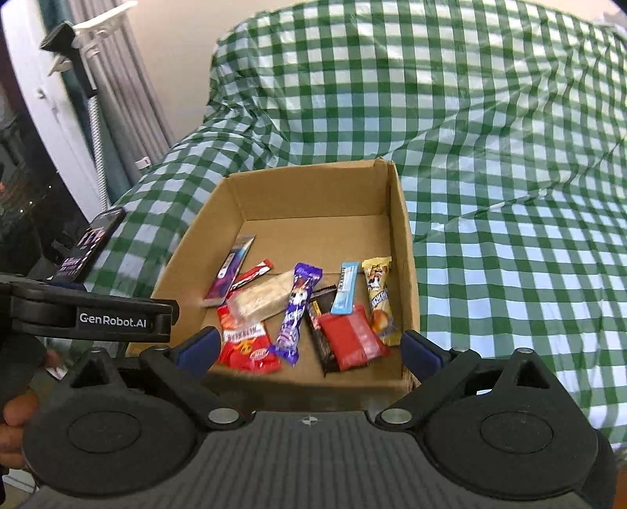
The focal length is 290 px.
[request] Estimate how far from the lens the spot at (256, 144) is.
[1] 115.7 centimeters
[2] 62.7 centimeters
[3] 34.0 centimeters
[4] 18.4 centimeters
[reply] [2]
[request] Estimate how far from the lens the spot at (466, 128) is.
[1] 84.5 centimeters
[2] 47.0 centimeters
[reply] [2]
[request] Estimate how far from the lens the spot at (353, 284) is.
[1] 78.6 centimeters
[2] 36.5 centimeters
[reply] [2]
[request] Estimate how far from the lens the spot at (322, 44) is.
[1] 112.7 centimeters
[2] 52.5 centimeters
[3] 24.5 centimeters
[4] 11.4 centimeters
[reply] [2]
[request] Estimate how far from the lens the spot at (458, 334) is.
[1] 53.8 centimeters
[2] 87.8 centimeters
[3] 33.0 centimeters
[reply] [3]
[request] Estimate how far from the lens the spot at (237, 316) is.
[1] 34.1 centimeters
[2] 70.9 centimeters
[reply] [1]
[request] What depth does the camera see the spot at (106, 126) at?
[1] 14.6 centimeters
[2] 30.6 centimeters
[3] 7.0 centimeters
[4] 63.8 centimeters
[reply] [4]
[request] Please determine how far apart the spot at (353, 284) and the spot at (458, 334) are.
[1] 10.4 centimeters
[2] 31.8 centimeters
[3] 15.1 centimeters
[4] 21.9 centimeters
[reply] [3]
